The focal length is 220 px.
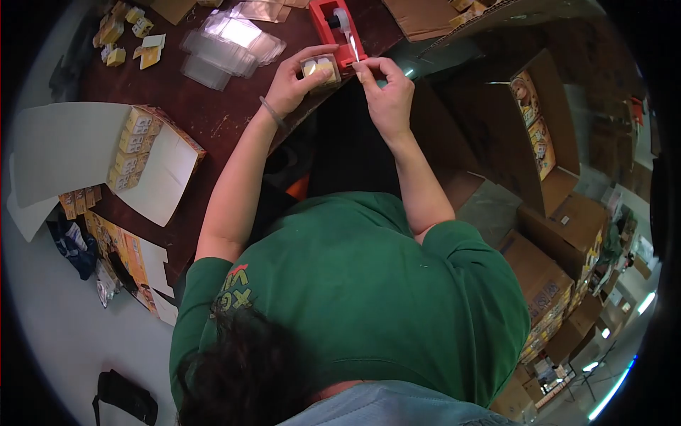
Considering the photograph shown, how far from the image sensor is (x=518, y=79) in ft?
1.14

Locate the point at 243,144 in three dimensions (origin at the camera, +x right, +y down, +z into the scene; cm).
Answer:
(-13.5, -9.4, 29.2)

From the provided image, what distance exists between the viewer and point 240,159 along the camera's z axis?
0.959 feet

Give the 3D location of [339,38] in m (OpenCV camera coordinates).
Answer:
(0.006, -0.283, 0.284)

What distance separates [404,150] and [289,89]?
18.4 centimetres

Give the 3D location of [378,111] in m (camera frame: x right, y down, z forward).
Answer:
(0.058, -0.131, 0.271)

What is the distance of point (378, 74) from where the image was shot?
10.25 inches

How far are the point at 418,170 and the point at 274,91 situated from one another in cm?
24.6

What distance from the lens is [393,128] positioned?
27.9 centimetres

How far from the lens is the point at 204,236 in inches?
11.61

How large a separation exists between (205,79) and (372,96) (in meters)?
0.32

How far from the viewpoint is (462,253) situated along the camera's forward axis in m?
0.23

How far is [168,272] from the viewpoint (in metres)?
0.47

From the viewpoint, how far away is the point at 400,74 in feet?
0.80

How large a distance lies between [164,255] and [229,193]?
385mm

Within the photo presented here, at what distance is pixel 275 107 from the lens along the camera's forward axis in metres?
0.28

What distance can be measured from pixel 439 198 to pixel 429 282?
185mm
